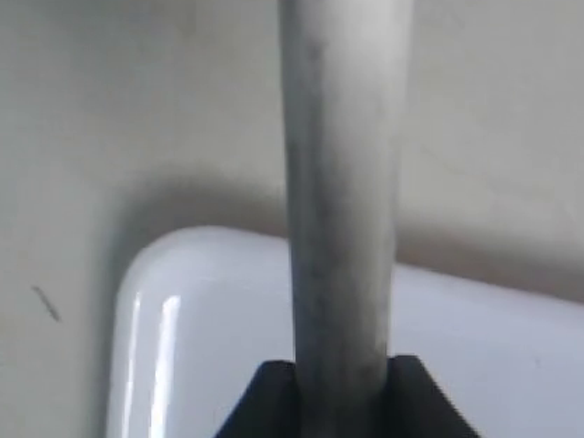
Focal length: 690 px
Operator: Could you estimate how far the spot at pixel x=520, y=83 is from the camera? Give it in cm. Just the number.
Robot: 17.6
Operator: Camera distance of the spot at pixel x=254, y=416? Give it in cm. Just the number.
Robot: 9.6
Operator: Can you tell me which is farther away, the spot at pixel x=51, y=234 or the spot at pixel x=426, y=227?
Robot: spot at pixel x=51, y=234
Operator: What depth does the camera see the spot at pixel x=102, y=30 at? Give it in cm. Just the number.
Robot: 20.8
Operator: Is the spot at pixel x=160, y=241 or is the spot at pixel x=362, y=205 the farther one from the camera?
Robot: spot at pixel x=160, y=241
